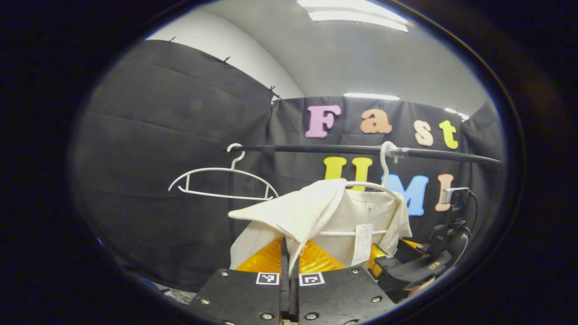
Of the two, the surface at [294, 71] and the black rail at [343, 149], the one nearest the camera is the black rail at [343, 149].
The range from the camera to the surface at [237, 139] is 95.4 cm.
The surface at [194, 175] appears at a camera distance of 66.0 cm.
Checking the surface at [356, 123] against the surface at [308, 99], the farther from the camera turns out to be the surface at [308, 99].
The distance of the surface at [270, 159] from the black rail at [343, 149] is about 85.4 cm.
